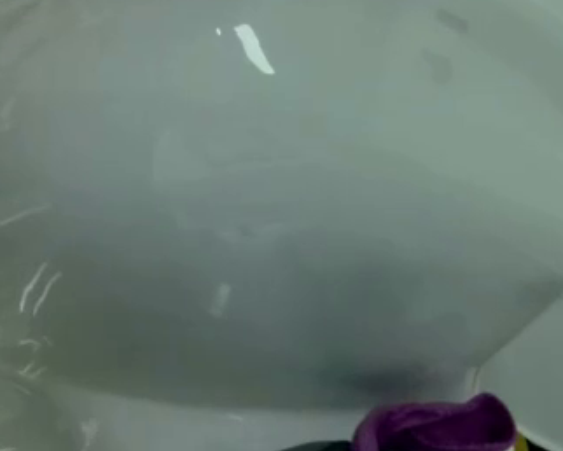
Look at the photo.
> How far does the camera sit from the spot at pixel (418, 448) (mm)?
69 millimeters
> Find the distance between the spot at pixel (389, 436) and the camera. (in mm)
75 millimeters
> How far is it from the spot at pixel (418, 448) over to the spot at pixel (390, 443) (mm)?
13 millimeters
